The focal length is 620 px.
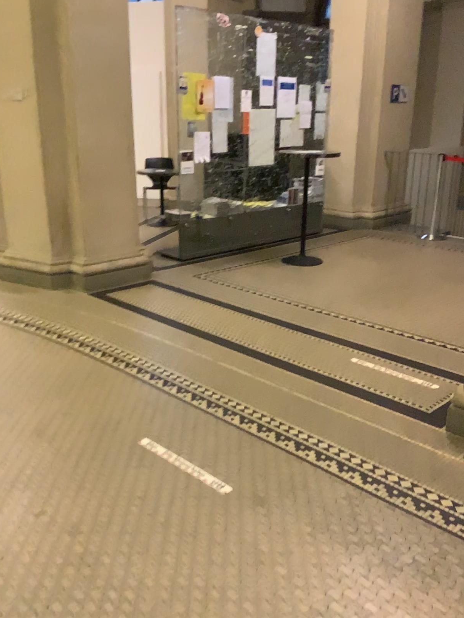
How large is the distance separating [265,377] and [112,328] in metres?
1.31

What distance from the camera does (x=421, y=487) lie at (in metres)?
2.55

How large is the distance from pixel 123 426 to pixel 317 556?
1.26 m

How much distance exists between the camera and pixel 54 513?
7.80ft

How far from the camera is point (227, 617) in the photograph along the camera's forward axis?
6.22ft

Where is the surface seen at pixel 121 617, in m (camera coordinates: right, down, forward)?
(-0.34, 0.95, 1.89)

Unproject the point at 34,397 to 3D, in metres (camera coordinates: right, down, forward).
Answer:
(-1.07, 0.48, 3.33)

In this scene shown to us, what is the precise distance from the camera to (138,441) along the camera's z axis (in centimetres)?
292

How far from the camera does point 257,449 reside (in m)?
2.86

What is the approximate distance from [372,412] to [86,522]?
5.17ft

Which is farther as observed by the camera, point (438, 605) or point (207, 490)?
point (207, 490)

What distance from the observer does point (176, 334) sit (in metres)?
4.31

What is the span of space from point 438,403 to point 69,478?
1.92m

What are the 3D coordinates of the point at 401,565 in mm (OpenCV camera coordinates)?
(586, 889, 2114)

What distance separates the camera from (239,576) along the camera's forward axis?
2.06 meters

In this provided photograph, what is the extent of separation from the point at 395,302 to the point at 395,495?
2685mm

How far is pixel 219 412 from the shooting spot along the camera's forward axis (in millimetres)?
3225

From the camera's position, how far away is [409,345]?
160 inches

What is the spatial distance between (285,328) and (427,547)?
2.37 meters
